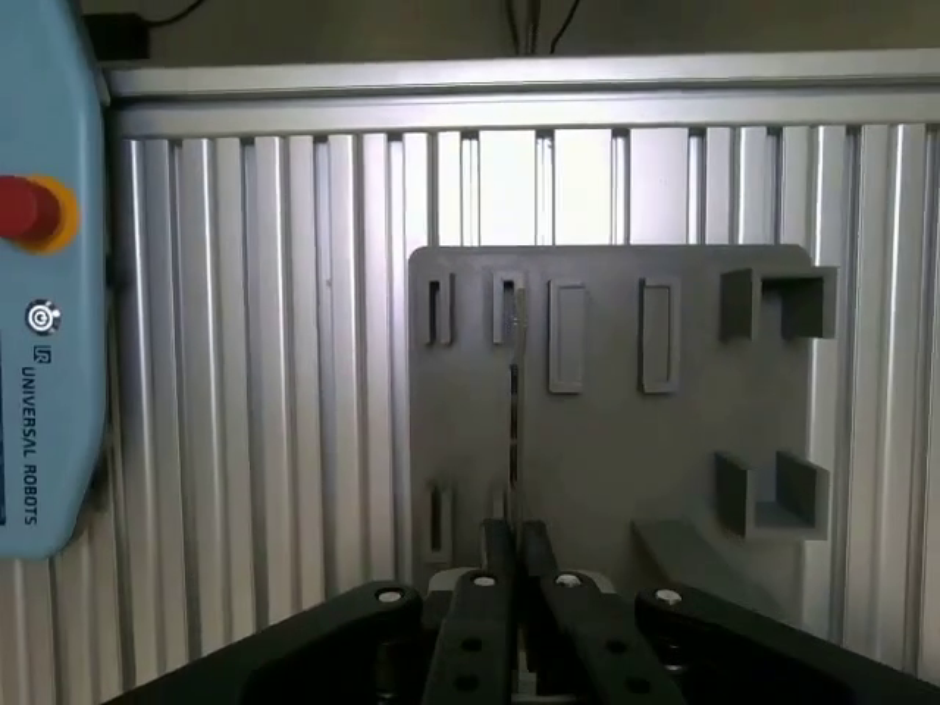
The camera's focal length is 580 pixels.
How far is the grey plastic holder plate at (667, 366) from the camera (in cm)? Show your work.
True size ≈ 20.6 cm
Opposite edges: (412, 417), (804, 427)
Size in pixels = √((804 − 412)² + (427 − 417)²) = 392 px
Distance from the camera = focal length × true size / size in pixels = 580 × 20.6 / 392 = 30.5 cm
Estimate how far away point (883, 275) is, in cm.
30.2
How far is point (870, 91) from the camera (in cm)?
29.7
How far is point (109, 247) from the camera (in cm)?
30.5
